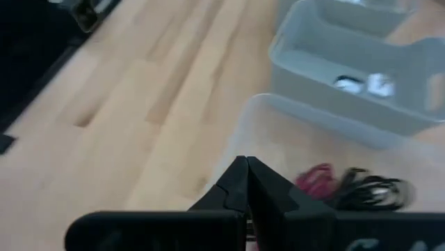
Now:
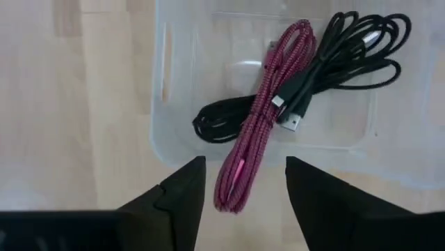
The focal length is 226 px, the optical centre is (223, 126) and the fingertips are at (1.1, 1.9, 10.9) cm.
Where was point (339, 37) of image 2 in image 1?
[352, 184]
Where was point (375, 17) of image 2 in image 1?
[378, 178]
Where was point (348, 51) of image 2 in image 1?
[359, 199]
